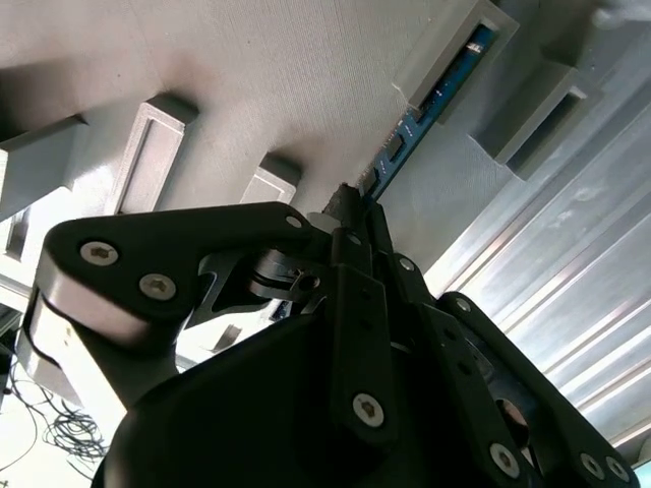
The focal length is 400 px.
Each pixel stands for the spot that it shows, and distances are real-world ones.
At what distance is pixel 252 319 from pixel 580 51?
187mm

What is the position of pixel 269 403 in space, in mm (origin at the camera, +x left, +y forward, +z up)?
(9, 68, -28)

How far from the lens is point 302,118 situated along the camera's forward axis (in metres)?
0.156

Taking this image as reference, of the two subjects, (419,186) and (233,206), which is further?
(419,186)

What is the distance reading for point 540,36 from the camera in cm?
13.7

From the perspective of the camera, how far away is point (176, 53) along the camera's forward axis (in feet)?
0.480

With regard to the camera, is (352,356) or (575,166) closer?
(352,356)

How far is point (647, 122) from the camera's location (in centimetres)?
15.4

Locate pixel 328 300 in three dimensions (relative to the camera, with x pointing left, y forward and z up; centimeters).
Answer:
(-0.1, 9.6, -1.4)

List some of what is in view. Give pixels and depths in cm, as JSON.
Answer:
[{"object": "grey holder block", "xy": [442, 46], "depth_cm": 12.5}]

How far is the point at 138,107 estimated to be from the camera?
0.158 m

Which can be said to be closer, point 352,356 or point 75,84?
point 352,356

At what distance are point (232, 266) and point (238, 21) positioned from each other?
0.297 feet

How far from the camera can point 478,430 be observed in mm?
70

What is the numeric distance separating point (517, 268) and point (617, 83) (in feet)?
0.281

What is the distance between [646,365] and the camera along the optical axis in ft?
0.714

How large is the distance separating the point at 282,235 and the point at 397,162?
0.057 m

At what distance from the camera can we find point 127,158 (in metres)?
0.156
